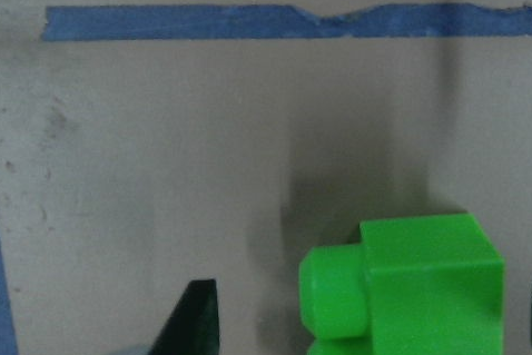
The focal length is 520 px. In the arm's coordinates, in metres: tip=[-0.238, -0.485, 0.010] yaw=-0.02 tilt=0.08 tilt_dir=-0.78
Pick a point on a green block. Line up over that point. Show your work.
Green block: pixel (406, 298)
Spot straight below the gripper: (371, 289)
Gap right in the image ≈ 0.007 m
Gap up in the image ≈ 0.007 m
Image right, in the arm's axes = (cos(yaw), sin(yaw)) = (cos(-0.02), sin(-0.02)) = (1.000, -0.020)
Image up, in the arm's axes = (-sin(yaw), cos(yaw)) = (0.020, 1.000)
Move = gap right × image right + gap up × image up = 0.007 × (1.000, -0.020) + 0.007 × (0.020, 1.000) = (0.007, 0.007) m
Target = tip + move = (-0.238, -0.485) + (0.007, 0.007) = (-0.231, -0.478) m
Distance to move = √(0.007² + 0.007²) = 0.010 m
Already lined up (within 0.02 m)? 0.010 < 0.02, so yes
